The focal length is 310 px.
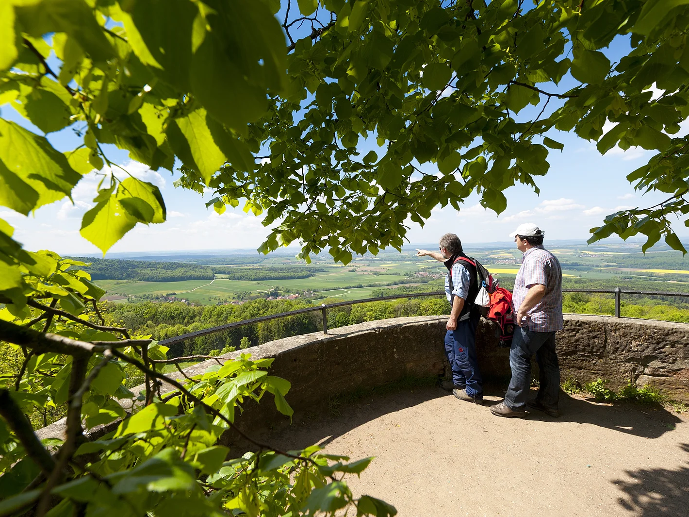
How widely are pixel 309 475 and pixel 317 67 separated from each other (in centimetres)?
227

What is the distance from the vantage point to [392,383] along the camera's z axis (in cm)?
478

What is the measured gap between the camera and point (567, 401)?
4531mm

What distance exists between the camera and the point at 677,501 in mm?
2917

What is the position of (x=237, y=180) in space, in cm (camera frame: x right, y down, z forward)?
(-143, -103, 400)

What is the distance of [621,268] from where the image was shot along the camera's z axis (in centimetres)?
5545

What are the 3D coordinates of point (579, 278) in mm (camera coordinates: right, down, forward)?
(21538, 1872, 29412)

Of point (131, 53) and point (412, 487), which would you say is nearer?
point (131, 53)

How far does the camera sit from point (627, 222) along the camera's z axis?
261 cm

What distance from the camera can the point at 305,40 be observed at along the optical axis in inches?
83.1

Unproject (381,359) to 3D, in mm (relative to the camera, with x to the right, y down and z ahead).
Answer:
(543, 1541, 4700)

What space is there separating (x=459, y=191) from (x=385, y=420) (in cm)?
329

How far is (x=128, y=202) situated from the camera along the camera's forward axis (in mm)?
750

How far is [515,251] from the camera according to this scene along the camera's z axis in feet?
166

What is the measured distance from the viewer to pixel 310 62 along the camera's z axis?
206 cm

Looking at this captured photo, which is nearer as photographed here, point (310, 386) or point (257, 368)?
point (257, 368)

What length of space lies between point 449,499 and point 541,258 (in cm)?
273

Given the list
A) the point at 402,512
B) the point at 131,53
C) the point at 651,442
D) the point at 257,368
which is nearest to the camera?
the point at 131,53

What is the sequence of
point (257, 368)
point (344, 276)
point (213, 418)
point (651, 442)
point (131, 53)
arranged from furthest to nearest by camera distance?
point (344, 276) > point (651, 442) > point (257, 368) > point (213, 418) > point (131, 53)

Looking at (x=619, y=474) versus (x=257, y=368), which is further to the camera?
(x=619, y=474)

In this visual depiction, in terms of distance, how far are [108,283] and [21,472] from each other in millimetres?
38910

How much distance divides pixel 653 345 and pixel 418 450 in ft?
11.6

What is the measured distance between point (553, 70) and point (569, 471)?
3.76 metres
